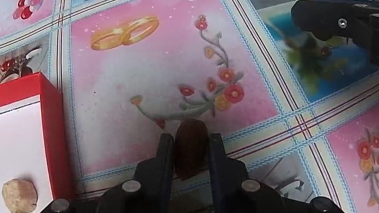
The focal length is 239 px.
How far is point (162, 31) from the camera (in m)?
0.17
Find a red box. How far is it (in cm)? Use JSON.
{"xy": [48, 126], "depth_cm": 11.2}
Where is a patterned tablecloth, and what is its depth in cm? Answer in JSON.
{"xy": [155, 57], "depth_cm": 16.0}
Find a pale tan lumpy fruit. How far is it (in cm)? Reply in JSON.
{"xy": [19, 196], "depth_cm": 9.7}
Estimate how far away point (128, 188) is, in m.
0.07
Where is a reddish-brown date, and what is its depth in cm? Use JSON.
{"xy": [192, 150], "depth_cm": 11.6}
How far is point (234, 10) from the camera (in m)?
0.18
